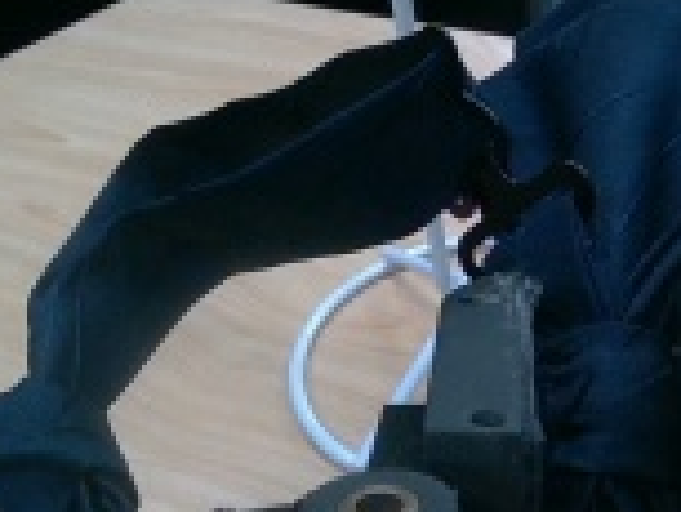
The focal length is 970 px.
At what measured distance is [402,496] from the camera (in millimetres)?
72

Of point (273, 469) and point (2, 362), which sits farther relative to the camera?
point (2, 362)

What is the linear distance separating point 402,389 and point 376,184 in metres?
0.21

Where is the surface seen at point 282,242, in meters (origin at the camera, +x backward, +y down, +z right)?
(-0.129, -0.002, -0.007)

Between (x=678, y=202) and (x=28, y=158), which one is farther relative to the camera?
(x=28, y=158)

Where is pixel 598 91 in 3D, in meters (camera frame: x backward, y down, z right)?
(-0.117, -0.020, 0.032)

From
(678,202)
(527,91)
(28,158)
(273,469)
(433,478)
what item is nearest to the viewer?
(433,478)

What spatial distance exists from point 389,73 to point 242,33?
52.5cm

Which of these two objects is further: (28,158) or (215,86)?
(215,86)

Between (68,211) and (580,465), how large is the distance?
1.359 feet

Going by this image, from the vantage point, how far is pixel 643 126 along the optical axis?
0.11 metres

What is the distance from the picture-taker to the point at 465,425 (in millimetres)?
77

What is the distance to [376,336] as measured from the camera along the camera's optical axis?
36.2 centimetres

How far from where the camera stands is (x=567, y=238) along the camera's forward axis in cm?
10.6

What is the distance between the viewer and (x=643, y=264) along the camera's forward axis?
104mm

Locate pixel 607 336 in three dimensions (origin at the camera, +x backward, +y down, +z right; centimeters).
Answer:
(-9.9, 0.8, 2.8)

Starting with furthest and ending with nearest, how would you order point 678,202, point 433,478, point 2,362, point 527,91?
point 2,362 → point 527,91 → point 678,202 → point 433,478

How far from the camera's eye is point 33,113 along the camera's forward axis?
1.888ft

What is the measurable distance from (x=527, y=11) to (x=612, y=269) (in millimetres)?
1544

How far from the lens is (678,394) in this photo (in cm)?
9.2

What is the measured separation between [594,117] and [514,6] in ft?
4.99

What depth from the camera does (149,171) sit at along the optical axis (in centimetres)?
13.0
